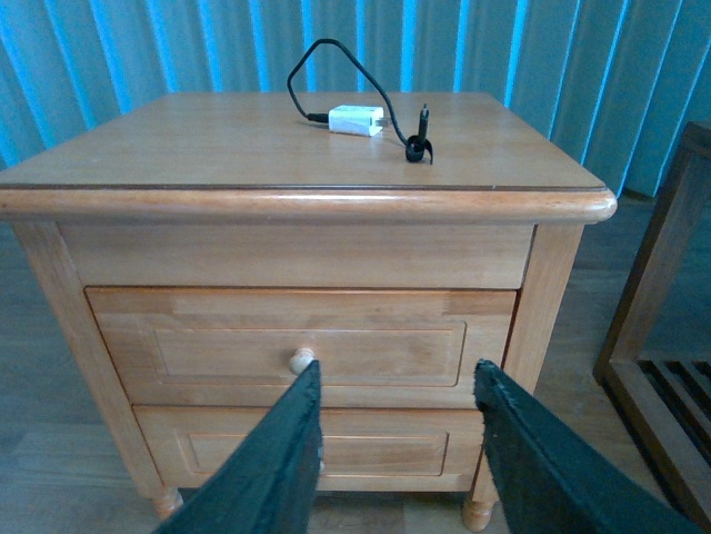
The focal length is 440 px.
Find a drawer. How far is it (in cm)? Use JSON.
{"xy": [198, 347], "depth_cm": 40.8}
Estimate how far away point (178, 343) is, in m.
0.406
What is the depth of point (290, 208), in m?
0.317
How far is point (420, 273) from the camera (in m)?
0.359
